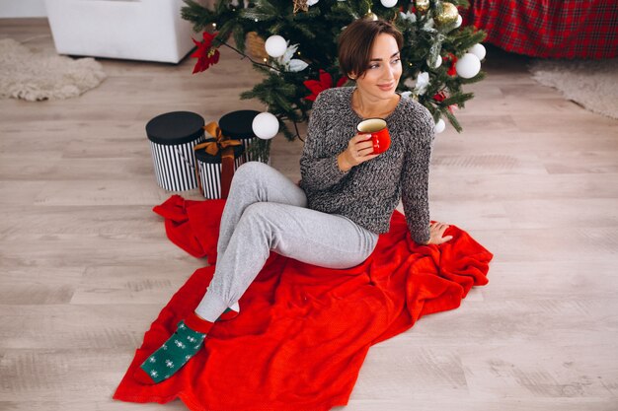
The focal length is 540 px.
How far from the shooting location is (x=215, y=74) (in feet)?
9.81

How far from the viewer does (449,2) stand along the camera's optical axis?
1.85 m

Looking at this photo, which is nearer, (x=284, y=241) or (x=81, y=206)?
(x=284, y=241)

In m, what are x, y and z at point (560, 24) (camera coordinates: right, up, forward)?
(1.27, 0.92, 2.72)

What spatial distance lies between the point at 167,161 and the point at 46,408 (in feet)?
3.19

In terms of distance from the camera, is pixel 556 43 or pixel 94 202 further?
pixel 556 43

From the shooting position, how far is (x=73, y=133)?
8.13ft

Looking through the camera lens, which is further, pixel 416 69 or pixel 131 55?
pixel 131 55

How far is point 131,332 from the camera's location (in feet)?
4.98

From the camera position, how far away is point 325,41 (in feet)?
6.26

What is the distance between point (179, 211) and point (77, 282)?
16.7 inches

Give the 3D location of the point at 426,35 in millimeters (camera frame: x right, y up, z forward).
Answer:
(393, 565, 1787)

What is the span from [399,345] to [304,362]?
270 mm

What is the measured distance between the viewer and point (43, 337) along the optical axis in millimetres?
1502

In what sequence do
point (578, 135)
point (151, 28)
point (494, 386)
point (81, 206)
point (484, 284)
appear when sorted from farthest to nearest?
point (151, 28) > point (578, 135) > point (81, 206) > point (484, 284) > point (494, 386)

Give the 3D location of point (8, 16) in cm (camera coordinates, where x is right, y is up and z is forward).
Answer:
(-210, 132, 374)

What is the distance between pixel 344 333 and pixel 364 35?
2.58 feet

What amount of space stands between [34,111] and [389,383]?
2230mm

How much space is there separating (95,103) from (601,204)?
2342 mm

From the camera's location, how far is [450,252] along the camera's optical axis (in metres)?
1.72

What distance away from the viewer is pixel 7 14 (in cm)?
374

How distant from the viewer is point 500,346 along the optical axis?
1467mm

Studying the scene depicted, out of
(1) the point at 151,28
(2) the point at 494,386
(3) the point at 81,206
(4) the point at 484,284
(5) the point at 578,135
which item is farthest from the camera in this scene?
(1) the point at 151,28
